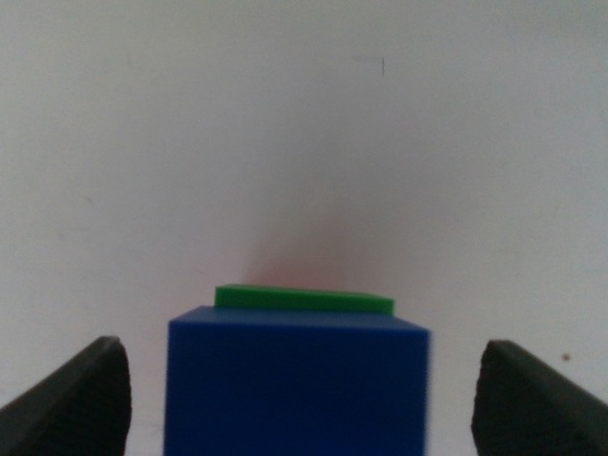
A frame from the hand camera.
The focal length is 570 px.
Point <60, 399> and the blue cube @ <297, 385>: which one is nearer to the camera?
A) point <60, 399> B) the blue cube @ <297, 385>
A
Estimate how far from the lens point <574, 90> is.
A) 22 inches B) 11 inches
B
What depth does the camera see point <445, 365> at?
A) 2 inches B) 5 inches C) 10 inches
C
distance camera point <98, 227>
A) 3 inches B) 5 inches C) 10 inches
C
